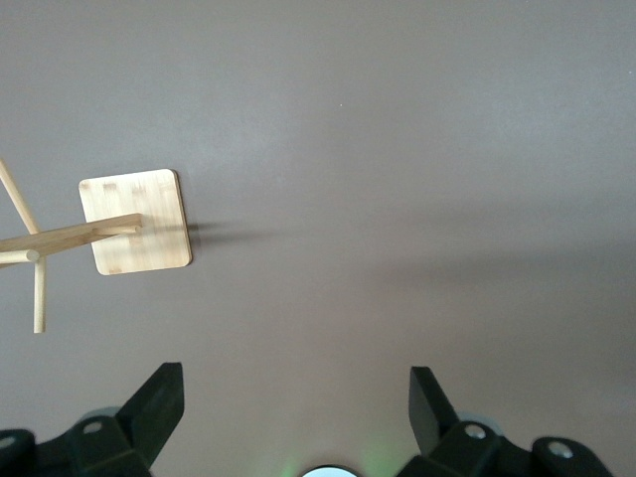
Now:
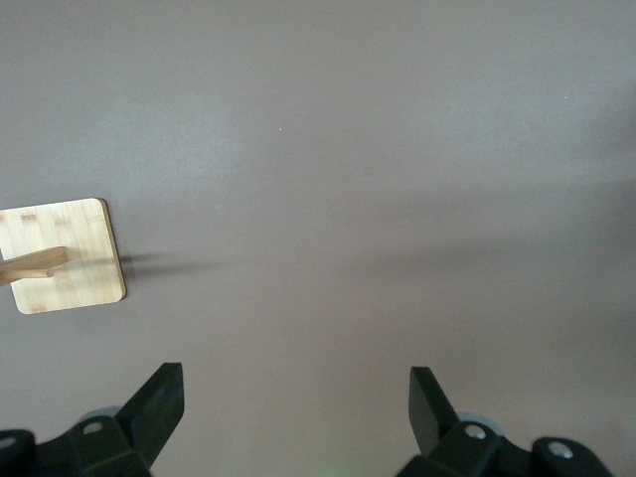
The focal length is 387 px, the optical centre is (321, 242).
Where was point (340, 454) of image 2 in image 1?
[386, 423]
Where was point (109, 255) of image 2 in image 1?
[179, 223]
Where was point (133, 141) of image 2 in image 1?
[204, 116]
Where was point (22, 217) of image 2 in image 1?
[104, 185]
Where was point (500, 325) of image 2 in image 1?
[552, 303]
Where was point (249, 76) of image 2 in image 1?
[313, 54]
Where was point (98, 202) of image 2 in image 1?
[171, 172]
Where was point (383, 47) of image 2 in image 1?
[443, 24]
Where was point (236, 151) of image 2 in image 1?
[298, 126]
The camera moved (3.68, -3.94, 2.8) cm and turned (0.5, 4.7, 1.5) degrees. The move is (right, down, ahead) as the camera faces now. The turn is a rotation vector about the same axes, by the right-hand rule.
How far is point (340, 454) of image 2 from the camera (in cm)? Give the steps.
In image 1: (386, 423)
Lens distortion: small
With the camera's turn undone = (386, 423) rotated by (-0.5, -4.7, -1.5) degrees = (359, 424)
Disparity in y = 424 - 454 = -30 px
Pixels from centre = 424 - 242 = 182 px
Depth = (focal length · move down - pixels from centre · move ahead) / disparity = (387 · (-3.94) - 182 · 2.8) / (-30) = (-1524.78 - 509.6) / (-30) = -2034.38 / (-30) = 67.8 cm
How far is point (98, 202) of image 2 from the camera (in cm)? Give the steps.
In image 1: (171, 172)
Lens distortion: small
With the camera's turn undone = (171, 172) rotated by (-0.5, -4.7, -1.5) degrees = (132, 178)
Disparity in x = 132 - 98 = 34 px
Pixels from centre = 132 - 321 = -189 px
Depth = (focal length · move right - pixels from centre · move ahead) / disparity = (387 · 3.68 - (-189) · 2.8) / 34 = (1424.16 - (-529.2)) / 34 = 1953.36 / 34 = 57.5 cm
